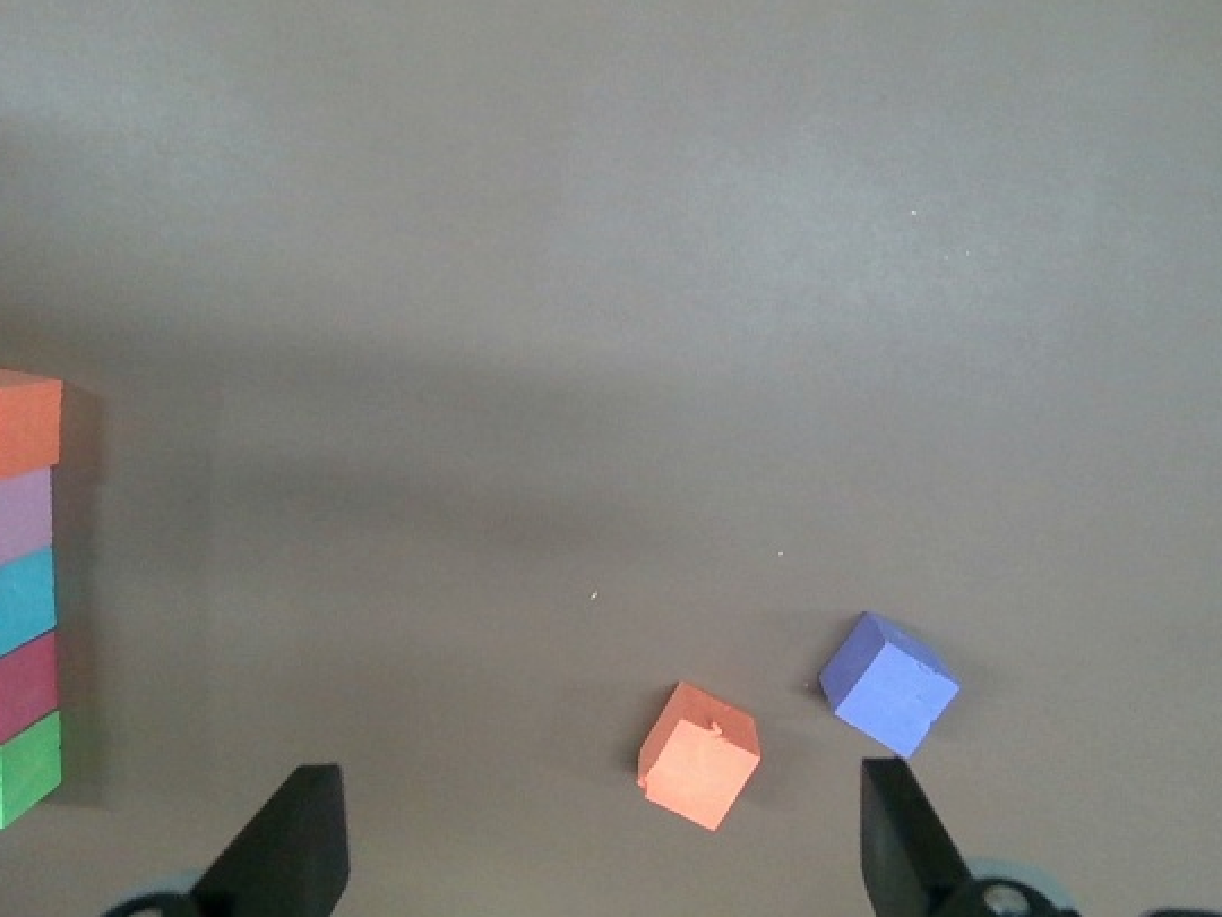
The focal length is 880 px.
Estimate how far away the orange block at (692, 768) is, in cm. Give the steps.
True size ≈ 7.6 cm
Edge pixels: (671, 809), (726, 704)
Apparent size = sqrt((726 - 671)^2 + (809 - 704)^2) = 119 px
Depth = focal length * true size / apparent size = 880 * 7.6 / 119 = 56.2 cm
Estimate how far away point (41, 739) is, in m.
0.613
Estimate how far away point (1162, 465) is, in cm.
58.2
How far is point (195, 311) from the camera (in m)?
0.575
